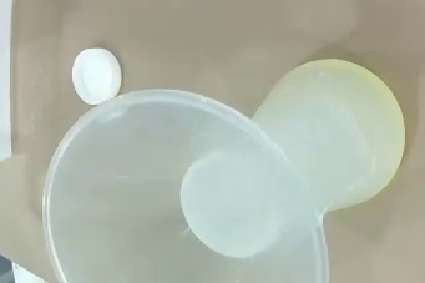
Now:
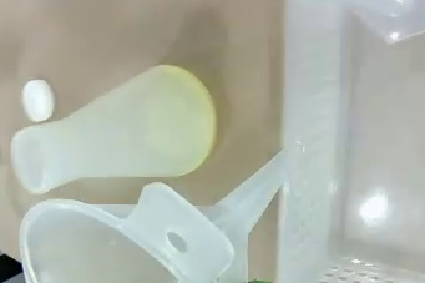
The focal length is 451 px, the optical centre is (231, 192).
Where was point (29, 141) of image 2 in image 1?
[228, 170]
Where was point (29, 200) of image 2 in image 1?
[56, 202]
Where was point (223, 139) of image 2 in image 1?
[399, 165]
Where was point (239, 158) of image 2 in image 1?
[417, 193]
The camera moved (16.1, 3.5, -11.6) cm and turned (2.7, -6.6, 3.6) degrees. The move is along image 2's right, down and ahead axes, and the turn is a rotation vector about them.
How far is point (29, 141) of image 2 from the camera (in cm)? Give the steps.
Same point in image 1: (228, 170)
Lens distortion: too large to triangulate
Depth by eye ≈ 29.3 cm
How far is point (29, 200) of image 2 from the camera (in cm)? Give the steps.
Same point in image 1: (56, 202)
Lens distortion: too large to triangulate
Depth by eye ≈ 62.9 cm
